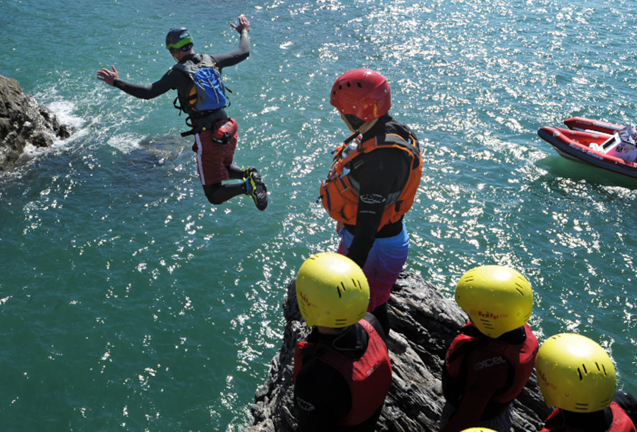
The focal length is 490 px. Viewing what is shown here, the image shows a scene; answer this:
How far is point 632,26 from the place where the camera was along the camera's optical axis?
85.4 ft

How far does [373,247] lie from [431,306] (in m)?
2.04

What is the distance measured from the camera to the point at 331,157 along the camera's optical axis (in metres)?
15.3

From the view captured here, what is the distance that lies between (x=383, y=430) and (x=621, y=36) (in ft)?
88.7

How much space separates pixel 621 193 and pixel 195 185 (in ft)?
41.8

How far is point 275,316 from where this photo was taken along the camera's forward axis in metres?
10.2

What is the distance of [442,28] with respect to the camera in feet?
83.1

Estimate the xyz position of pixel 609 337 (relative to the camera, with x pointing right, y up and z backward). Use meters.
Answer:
(6.05, -2.53, -10.20)

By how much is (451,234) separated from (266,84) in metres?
10.4

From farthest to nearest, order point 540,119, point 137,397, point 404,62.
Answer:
1. point 404,62
2. point 540,119
3. point 137,397

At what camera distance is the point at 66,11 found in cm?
2489

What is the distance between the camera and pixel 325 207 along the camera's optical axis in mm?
5098

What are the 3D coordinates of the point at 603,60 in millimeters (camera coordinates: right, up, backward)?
(12861, 7031, -22188)

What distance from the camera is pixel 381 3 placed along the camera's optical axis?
2856 cm

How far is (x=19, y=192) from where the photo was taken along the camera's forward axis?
1307 centimetres

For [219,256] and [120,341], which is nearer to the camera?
[120,341]

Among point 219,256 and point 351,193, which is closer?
point 351,193

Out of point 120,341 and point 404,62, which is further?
point 404,62

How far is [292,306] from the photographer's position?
22.2ft

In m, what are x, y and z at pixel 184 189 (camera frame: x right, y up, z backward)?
(-3.75, 0.73, -13.81)

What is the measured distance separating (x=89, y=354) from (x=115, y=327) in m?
0.72

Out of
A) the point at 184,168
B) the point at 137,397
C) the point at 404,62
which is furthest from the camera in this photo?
the point at 404,62

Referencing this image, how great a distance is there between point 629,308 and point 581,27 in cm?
2007
